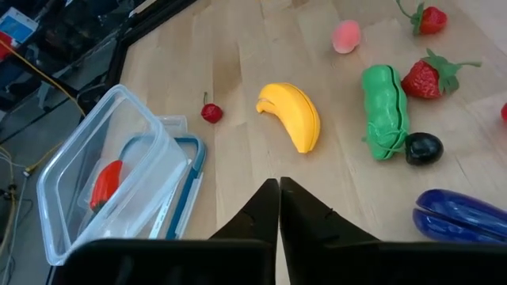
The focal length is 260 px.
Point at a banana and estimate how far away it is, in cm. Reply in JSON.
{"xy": [293, 115], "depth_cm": 24.2}
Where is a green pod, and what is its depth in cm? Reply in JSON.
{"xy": [383, 111], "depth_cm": 20.4}
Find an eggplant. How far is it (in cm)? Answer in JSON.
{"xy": [464, 215], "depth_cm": 14.7}
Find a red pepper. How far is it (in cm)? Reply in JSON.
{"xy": [106, 184], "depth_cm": 33.6}
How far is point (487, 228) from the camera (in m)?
0.140
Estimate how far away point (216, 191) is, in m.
0.280
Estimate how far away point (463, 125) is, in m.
0.194
